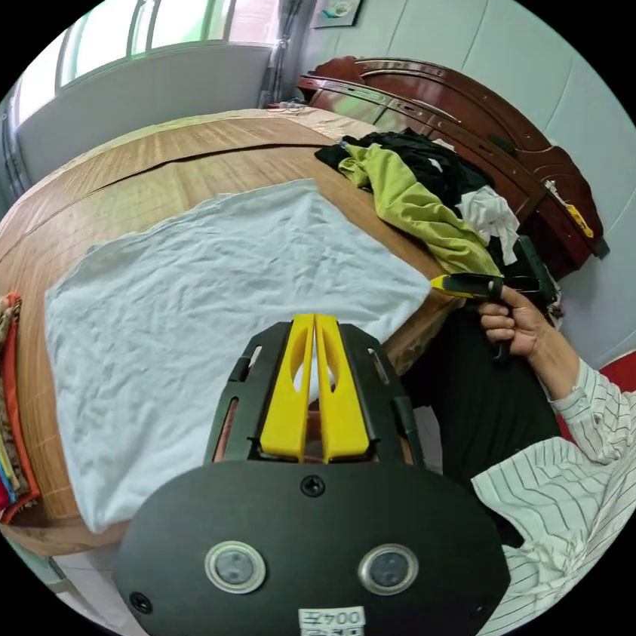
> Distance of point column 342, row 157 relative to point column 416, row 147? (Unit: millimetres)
Just about 375 millimetres.
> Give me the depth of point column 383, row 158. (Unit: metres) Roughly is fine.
Its depth is about 0.62 metres.
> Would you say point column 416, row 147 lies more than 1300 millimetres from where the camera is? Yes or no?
no
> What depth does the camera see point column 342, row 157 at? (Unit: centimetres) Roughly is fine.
It's roughly 76 centimetres from the lens.
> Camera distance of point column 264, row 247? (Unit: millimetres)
Point column 264, row 247 sits about 407 millimetres away.
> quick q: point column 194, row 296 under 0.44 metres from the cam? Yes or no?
yes
